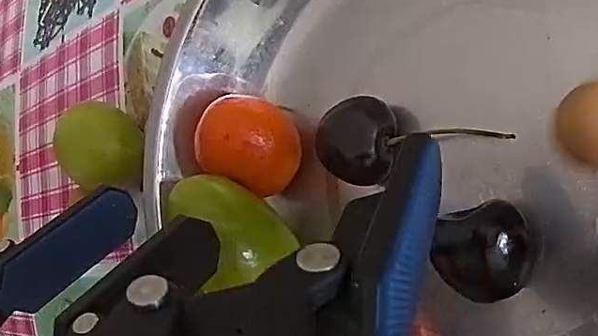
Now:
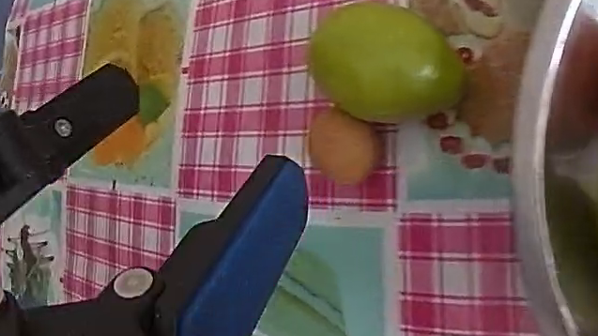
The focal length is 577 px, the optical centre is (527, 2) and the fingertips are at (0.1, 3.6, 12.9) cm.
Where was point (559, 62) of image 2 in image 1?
[166, 139]
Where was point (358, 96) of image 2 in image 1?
[82, 175]
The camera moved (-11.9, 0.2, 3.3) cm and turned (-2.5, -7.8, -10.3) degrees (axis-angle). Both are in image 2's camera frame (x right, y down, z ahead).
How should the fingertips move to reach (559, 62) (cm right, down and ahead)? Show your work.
Match in image 1: (166, 139)
Lens distortion: too large to triangulate
Depth by eye ~ 15.7 cm
Right of the camera = (x - centre x) * depth / focal length = (559 - 527) * 15.7 / 577 = 0.9 cm
Down from the camera = (y - centre y) * depth / focal length = (62 - 2) * 15.7 / 577 = 1.6 cm
Offset = (right, down, depth) - fingertips = (0.9, 1.6, 15.7) - (0.1, 3.6, 12.9) = (0.8, -2.0, 2.8) cm
Between the fingers? no
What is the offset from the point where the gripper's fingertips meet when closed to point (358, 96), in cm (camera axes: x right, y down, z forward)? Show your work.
Match in image 1: (82, 175)
Lens distortion: too large to triangulate
Depth by eye ~ 17.8 cm
Right of the camera ~ -5.4 cm
Down from the camera ~ 3.0 cm
Offset = (right, down, depth) - fingertips = (-5.4, 3.0, 17.8) - (0.1, 3.6, 12.9) = (-5.5, -0.6, 4.9) cm
Between the fingers? no
